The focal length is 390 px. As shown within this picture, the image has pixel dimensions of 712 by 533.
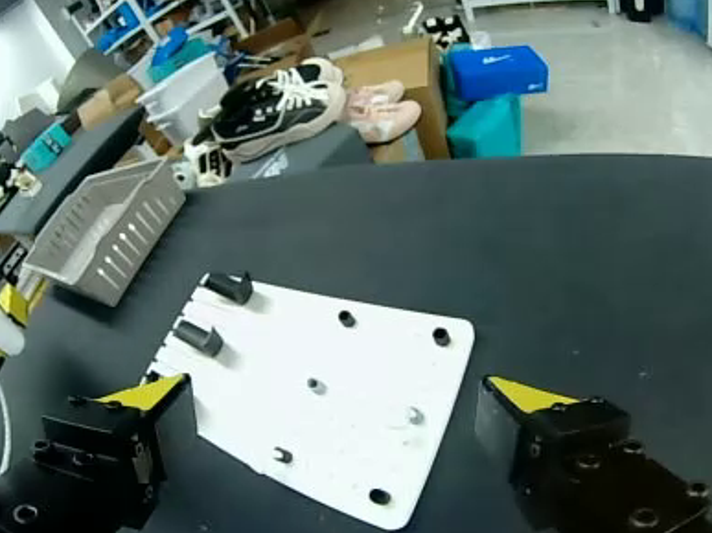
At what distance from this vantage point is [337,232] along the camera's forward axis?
1.313 ft

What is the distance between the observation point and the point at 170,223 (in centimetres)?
55.4

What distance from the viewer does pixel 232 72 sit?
2.413 meters

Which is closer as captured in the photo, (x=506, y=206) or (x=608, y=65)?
(x=506, y=206)

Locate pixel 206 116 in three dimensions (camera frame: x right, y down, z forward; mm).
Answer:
(-374, -375, 873)

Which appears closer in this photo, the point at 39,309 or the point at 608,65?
the point at 39,309

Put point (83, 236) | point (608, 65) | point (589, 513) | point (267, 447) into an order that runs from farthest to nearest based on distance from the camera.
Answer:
point (608, 65) > point (83, 236) > point (267, 447) > point (589, 513)

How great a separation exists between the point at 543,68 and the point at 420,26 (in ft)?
2.119

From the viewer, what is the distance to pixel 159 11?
298.4 cm

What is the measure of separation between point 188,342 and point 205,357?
0.022 metres

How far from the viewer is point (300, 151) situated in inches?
30.42

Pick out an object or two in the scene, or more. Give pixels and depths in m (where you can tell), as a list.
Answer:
- board (348, 350): 0.301 m
- basket (107, 228)

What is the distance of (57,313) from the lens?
0.539 metres

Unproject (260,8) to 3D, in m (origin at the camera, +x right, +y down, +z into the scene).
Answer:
(-0.846, -2.325, 2.860)

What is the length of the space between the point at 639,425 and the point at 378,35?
3.224m

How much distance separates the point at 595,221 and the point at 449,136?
94.3 cm

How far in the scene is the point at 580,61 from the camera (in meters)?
1.685

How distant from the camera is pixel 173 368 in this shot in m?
0.354
